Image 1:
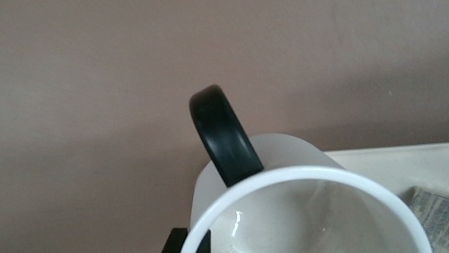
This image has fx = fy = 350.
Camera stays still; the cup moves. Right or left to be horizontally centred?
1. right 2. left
2

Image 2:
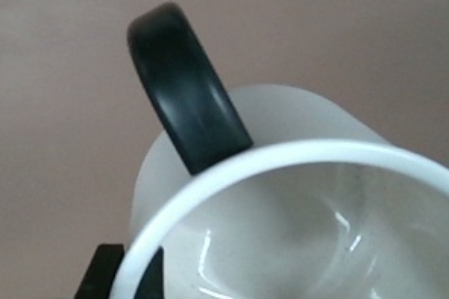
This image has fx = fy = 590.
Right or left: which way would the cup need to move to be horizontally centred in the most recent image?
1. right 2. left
2

